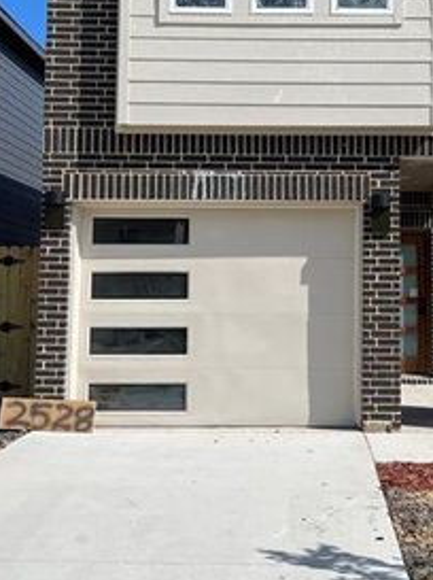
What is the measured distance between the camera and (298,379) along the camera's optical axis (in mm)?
9408

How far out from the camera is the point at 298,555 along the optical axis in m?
5.56

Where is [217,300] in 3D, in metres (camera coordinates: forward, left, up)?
(9.43, -0.01, -0.10)

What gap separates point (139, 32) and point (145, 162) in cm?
122

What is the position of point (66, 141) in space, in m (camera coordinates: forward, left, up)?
(9.37, 1.41, 1.41)

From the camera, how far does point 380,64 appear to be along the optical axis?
9.01 m

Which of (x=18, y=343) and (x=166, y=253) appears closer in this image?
(x=166, y=253)

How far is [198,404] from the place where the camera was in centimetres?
948

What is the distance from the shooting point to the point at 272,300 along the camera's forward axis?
30.9ft

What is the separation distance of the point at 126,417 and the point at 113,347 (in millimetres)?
675

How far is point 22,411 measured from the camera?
365 inches

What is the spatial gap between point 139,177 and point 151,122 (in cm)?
53

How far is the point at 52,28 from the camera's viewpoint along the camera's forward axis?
9409 millimetres

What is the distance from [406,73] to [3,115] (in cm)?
1107

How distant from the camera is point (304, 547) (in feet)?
18.7

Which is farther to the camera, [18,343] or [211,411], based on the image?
[18,343]

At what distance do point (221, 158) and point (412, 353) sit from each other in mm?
6182

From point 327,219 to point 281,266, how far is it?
64cm

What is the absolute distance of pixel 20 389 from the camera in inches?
462

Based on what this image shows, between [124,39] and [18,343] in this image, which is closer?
[124,39]

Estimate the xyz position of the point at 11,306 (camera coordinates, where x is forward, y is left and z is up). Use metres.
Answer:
(11.78, 2.38, -0.18)
